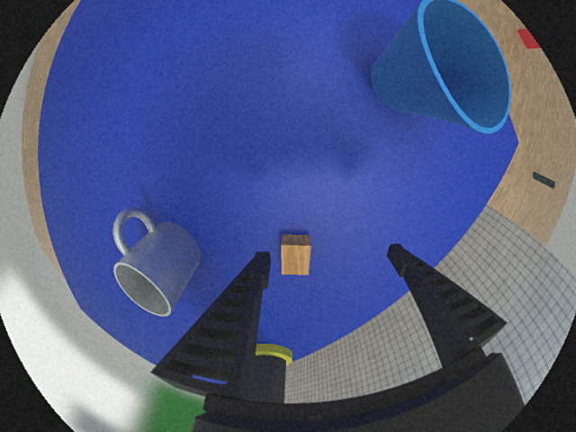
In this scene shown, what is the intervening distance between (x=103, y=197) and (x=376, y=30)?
1.234 feet

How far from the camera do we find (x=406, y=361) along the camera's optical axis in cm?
35.3

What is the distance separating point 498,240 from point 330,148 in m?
0.576

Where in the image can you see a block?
(295, 254)

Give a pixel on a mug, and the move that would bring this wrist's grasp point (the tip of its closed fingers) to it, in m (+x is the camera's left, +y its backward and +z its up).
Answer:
(156, 261), offset (0.142, -0.039, -0.020)

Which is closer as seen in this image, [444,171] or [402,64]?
[402,64]

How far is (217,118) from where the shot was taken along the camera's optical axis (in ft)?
0.459

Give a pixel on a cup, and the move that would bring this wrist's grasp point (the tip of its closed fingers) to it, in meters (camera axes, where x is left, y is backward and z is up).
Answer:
(420, 77), offset (-0.038, 0.043, 0.085)

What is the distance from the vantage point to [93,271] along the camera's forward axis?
26.3 cm

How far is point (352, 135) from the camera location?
143 mm

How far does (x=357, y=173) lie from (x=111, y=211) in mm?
317

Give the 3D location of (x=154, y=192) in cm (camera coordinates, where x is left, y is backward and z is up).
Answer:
(14.8, -17.2, 2.6)

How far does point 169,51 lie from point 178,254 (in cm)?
20.5

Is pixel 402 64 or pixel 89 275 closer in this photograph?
pixel 402 64

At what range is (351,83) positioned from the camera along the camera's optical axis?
123 mm

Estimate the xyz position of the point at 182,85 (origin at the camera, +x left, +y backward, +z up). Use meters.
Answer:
(0.097, -0.125, 0.119)

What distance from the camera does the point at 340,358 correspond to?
56.4cm

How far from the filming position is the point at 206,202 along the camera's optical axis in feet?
0.575

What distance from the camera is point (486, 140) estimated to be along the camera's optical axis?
0.404 feet

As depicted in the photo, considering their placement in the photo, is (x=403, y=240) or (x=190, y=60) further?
(x=403, y=240)
